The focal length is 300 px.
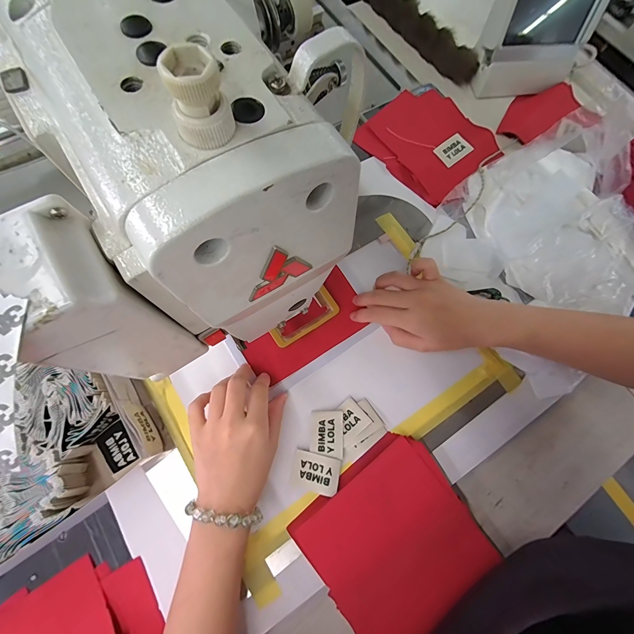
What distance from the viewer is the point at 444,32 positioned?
490 millimetres

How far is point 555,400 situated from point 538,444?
5.6 cm

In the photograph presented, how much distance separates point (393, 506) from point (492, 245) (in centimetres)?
32.7

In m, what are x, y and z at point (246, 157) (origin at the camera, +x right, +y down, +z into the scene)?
(-0.025, -0.056, 0.107)

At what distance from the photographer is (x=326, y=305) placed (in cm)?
34.6

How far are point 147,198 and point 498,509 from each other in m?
0.43

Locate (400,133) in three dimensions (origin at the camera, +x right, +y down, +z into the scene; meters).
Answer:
(0.124, -0.271, 0.448)

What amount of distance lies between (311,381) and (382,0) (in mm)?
660

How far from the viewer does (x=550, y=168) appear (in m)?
0.39

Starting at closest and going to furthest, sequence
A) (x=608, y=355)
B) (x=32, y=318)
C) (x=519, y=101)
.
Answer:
(x=32, y=318), (x=608, y=355), (x=519, y=101)

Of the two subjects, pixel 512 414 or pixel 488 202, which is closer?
pixel 512 414

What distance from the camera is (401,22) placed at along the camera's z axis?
520mm

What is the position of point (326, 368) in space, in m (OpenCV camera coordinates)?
(0.010, 0.058, 0.344)

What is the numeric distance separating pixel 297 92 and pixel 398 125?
0.40m

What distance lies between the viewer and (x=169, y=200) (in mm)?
103

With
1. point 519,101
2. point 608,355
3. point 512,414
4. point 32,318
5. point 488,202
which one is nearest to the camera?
point 32,318

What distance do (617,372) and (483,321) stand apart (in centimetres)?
14.7

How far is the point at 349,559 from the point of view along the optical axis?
0.29m

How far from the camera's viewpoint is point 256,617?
0.27m

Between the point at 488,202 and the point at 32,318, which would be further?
the point at 488,202

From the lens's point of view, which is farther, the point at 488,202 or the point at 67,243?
the point at 488,202

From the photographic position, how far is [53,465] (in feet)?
0.90

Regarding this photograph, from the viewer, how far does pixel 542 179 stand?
0.39 meters
